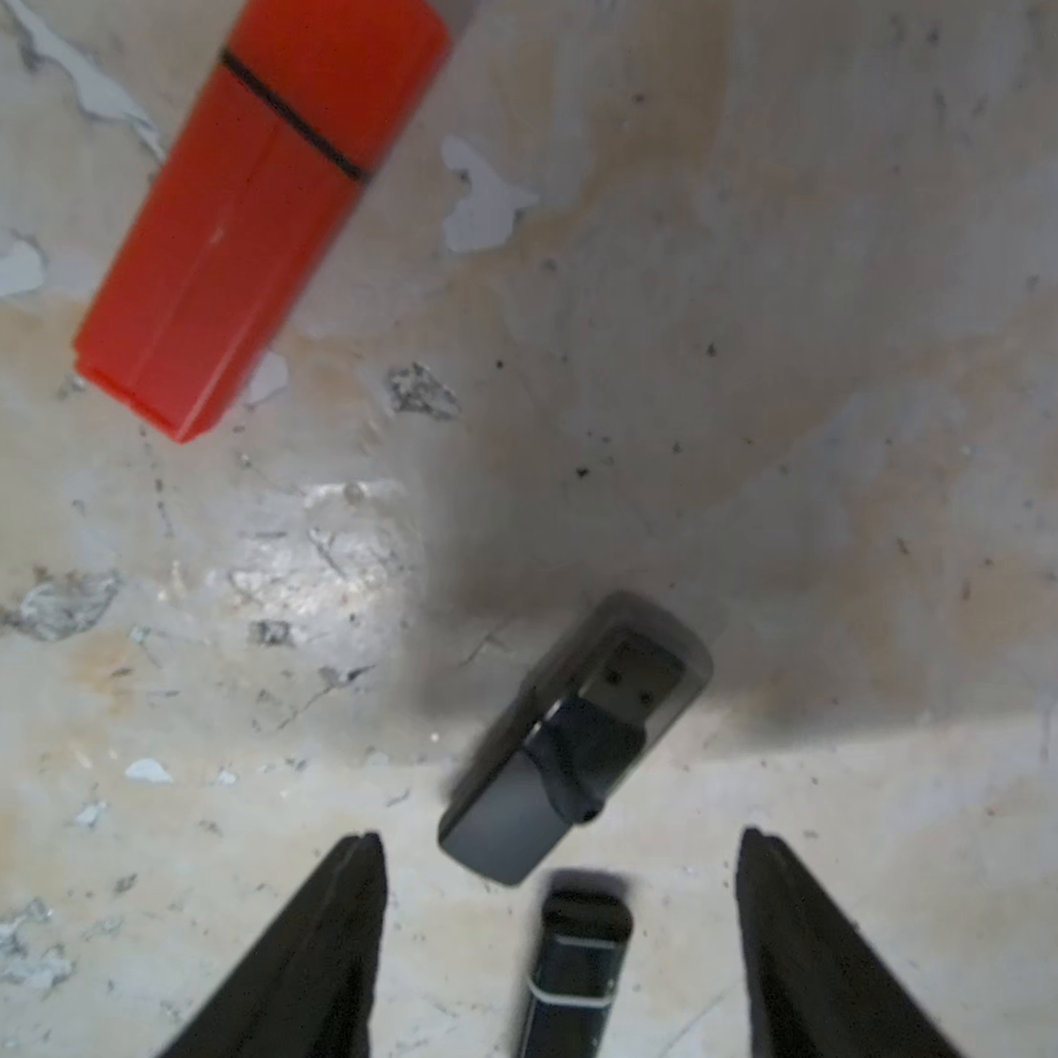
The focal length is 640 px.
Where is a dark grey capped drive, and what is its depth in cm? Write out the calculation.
Location: (568, 743)
Endpoints: (464, 866), (672, 615)
Apparent span = sqrt((672 - 464)**2 + (866 - 615)**2) = 326 px
Real span ~ 5.5 cm
Distance from the camera = focal length * real span / apparent span = 640 * 5.5 / 326 = 10.8 cm
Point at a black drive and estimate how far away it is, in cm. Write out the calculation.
Location: (568, 981)
Endpoints: (529, 977), (615, 996)
Apparent span = sqrt((615 - 529)**2 + (996 - 977)**2) = 88 px
Real span ~ 1.7 cm
Distance from the camera = focal length * real span / apparent span = 640 * 1.7 / 88 = 12.4 cm
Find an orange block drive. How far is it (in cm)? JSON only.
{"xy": [263, 189], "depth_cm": 6.9}
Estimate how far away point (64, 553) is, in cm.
9.4
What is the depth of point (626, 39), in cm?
7.1
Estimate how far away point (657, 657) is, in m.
0.10
